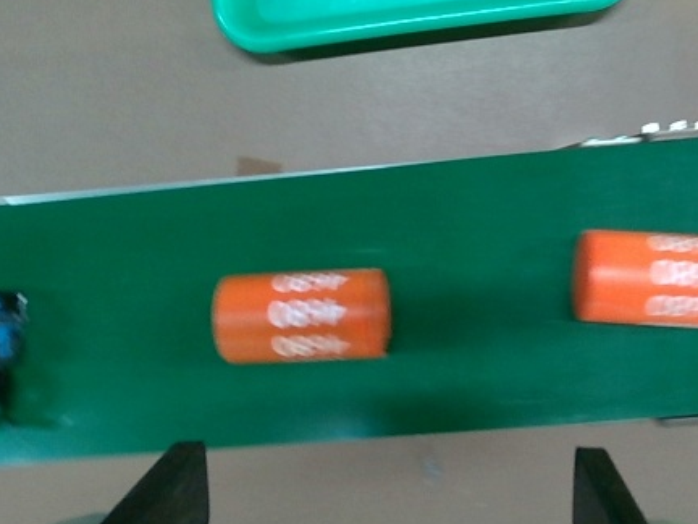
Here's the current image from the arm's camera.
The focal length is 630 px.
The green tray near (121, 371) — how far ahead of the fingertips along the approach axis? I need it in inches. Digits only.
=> 7.1
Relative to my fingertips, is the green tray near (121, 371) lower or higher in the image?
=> higher
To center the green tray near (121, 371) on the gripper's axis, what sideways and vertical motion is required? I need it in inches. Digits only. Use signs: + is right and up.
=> (-6.4, -1.4)
